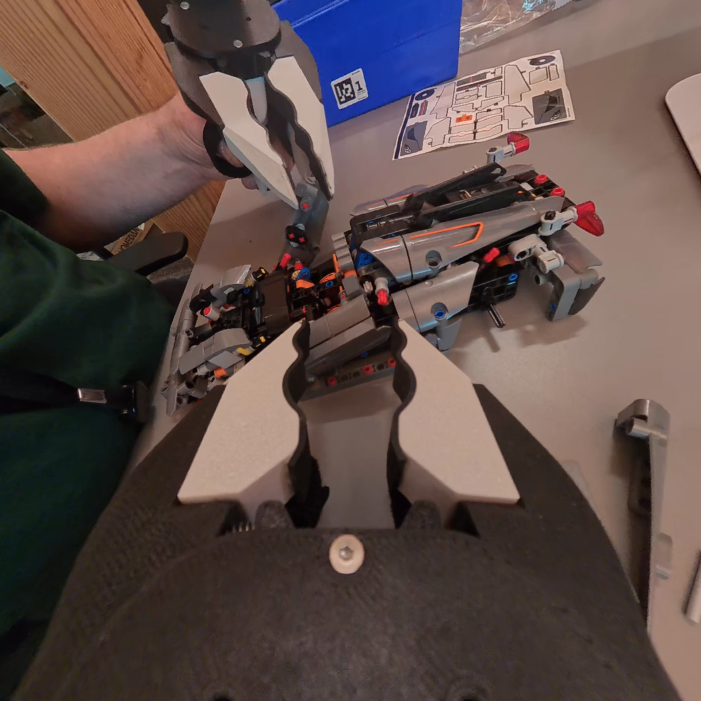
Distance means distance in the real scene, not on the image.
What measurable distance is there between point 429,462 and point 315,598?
0.118ft

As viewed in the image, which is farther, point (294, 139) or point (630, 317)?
point (294, 139)

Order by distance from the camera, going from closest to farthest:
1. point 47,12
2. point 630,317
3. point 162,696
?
point 162,696 < point 630,317 < point 47,12

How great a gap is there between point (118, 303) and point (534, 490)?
0.308 m

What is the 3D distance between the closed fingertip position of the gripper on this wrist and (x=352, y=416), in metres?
0.062

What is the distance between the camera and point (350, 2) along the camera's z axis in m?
0.302

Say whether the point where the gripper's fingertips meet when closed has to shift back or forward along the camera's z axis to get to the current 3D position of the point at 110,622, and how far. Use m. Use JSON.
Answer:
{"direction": "back", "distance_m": 0.108}

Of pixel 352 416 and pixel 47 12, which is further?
pixel 47 12

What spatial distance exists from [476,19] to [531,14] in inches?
2.48

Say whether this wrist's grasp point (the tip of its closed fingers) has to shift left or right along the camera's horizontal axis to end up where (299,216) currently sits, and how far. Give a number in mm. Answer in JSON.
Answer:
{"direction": "left", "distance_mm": 35}

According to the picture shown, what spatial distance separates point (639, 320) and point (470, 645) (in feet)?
0.617

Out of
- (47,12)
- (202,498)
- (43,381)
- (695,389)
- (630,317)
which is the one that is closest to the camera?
(202,498)

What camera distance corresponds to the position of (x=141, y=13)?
493 mm

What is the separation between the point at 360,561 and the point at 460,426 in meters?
0.042

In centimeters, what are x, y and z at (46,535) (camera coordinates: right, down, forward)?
(-17.3, 10.5, 16.7)

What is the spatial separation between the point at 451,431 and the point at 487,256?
0.370 ft

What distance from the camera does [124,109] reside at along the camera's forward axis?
0.479 m

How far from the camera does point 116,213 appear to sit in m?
0.323

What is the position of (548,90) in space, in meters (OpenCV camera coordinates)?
(0.193, -0.253, 0.287)

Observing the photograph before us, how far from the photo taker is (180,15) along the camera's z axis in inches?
7.58

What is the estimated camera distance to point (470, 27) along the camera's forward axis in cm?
36.9

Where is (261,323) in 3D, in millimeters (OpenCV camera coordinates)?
(-58, -18, 192)

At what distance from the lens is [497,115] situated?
292 millimetres

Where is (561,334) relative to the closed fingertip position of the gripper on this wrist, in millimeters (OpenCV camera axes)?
(118, 6, 13)

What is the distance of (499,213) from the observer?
0.152 meters

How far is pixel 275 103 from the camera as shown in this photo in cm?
20.8

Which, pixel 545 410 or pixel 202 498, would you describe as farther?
pixel 545 410
